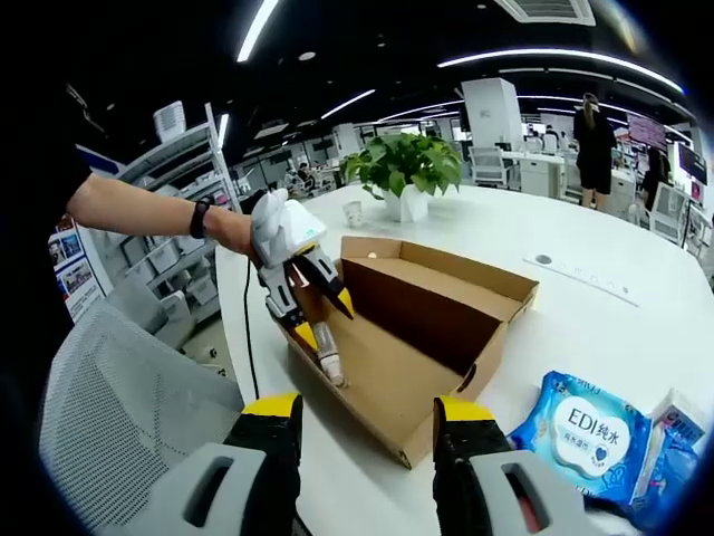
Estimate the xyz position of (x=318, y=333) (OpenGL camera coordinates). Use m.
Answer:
(-0.068, -0.066, -0.322)

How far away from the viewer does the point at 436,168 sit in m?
0.589

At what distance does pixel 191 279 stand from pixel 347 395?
264.0cm

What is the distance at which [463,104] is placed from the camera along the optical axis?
13.589ft

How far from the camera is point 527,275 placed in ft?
1.263

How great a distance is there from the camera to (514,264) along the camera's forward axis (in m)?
0.426

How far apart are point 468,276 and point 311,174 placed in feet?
18.875

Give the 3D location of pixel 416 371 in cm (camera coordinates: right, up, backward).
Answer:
(6.3, -10.8, -28.3)

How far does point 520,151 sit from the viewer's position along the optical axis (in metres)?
3.675

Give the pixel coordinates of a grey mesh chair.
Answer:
[106, 426]

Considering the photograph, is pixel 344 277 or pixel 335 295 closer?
pixel 335 295

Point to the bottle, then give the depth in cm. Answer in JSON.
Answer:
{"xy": [326, 347], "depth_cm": 31.0}

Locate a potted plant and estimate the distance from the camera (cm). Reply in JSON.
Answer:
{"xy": [402, 169], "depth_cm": 61.2}

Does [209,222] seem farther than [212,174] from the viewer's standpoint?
No

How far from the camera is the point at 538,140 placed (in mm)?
3372

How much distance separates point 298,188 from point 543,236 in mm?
5660

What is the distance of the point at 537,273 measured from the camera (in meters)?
0.382

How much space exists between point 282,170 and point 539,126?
6.877 meters

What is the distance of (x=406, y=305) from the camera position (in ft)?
1.052

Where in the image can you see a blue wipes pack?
(587,429)

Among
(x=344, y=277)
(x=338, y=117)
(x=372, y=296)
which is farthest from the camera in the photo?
(x=338, y=117)
